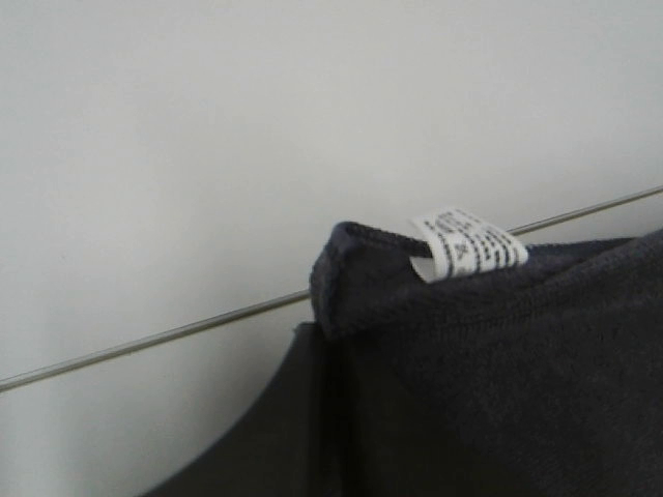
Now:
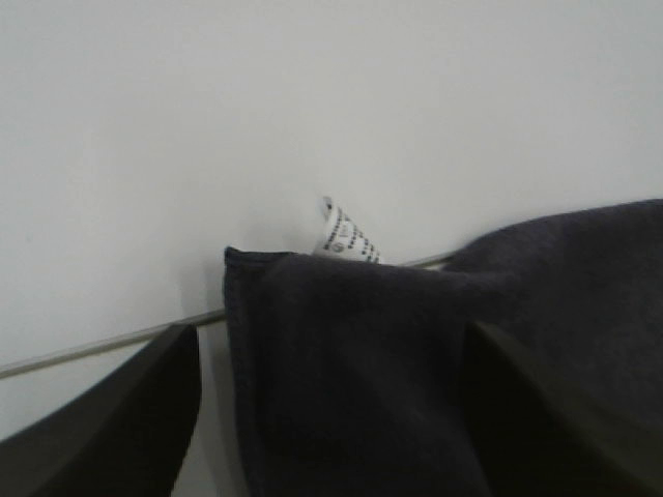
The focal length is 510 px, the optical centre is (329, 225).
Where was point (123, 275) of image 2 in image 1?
[152, 281]
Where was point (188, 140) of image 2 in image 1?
[201, 157]
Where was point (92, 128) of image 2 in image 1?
[117, 151]
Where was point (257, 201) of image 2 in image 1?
[265, 210]
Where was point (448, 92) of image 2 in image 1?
[436, 101]
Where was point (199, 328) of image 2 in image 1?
[219, 324]
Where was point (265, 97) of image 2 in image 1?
[269, 115]
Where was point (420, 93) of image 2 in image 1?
[410, 104]
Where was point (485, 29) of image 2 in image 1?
[471, 39]
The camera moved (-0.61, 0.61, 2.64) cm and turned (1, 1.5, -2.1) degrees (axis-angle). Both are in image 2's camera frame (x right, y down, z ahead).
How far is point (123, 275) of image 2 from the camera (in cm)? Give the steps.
Same point in image 1: (152, 281)
Lens distortion: small
Without the rotation = (152, 281) rotated by (-1, -1.5, 2.1) degrees = (134, 284)
Disparity in x = 134 − 123 = 11 px
Pixels from centre = 134 − 329 = -195 px
Depth = (focal length × move right − pixels from centre × move ahead) / disparity = (510 × (-0.61) − (-195) × 2.64) / 11 = (-311.1 − (-514.8)) / 11 = 203.7 / 11 = 18.5 cm
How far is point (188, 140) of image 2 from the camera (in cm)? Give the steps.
Same point in image 1: (201, 157)
Lens distortion: small
Without the rotation = (201, 157) rotated by (-1, -1.5, 2.1) degrees = (189, 161)
Disparity in y = 161 − 140 = 21 px
Pixels from centre = 161 − 225 = -64 px
Depth = (focal length × move down − pixels from centre × move ahead) / disparity = (510 × 0.61 − (-64) × 2.64) / 21 = (311.1 − (-168.96)) / 21 = 480.06 / 21 = 22.9 cm
